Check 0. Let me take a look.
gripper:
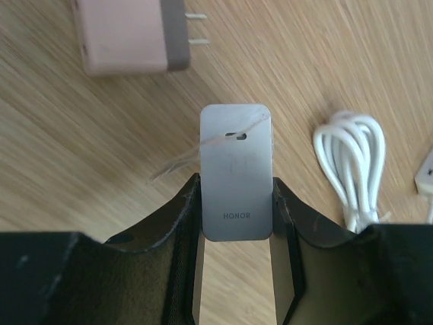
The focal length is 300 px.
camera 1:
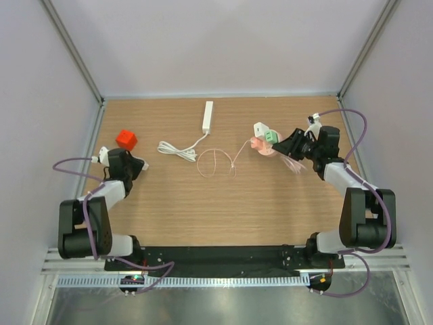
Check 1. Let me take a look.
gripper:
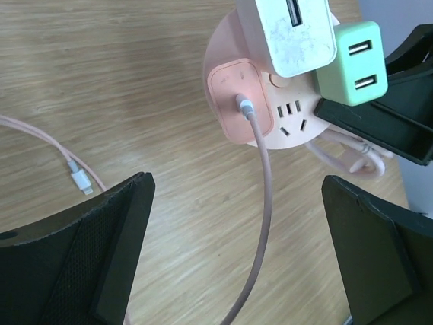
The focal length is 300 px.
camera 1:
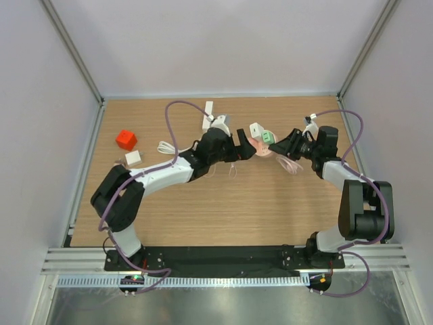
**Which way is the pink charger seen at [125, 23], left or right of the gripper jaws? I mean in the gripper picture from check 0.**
I'd say left.

